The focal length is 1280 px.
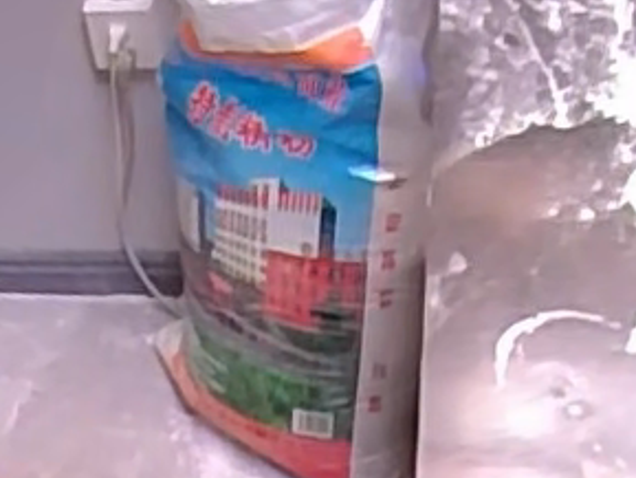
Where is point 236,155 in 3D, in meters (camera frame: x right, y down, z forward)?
(-0.091, -0.093, 1.418)

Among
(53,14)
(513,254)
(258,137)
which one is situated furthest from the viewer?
(53,14)

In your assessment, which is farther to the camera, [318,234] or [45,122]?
[45,122]

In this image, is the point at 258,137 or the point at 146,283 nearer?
the point at 258,137

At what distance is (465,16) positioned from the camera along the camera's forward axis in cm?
102.8

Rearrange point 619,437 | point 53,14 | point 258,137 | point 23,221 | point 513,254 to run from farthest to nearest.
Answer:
point 23,221, point 53,14, point 258,137, point 513,254, point 619,437

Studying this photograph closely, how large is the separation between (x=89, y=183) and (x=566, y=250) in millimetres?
1068

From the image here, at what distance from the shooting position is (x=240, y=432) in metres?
1.624

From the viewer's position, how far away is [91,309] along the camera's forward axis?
1.874 metres

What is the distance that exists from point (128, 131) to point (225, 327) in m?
0.313

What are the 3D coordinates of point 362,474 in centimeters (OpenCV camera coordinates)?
(5.4, 29.2, 158.3)

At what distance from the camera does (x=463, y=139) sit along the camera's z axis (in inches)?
35.87

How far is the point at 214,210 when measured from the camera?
1472 millimetres

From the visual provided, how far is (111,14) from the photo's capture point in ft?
5.024

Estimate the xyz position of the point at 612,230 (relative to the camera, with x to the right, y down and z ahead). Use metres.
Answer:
(0.189, -0.005, 0.842)

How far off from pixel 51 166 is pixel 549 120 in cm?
99.2

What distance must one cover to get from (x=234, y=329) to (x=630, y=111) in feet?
2.400

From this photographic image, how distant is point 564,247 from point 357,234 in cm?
60.1

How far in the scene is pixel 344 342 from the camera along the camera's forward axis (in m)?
1.490

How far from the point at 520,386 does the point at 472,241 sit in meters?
0.114

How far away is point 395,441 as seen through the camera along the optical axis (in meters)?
1.556

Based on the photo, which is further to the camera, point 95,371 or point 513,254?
point 95,371

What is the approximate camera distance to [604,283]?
80.3 centimetres
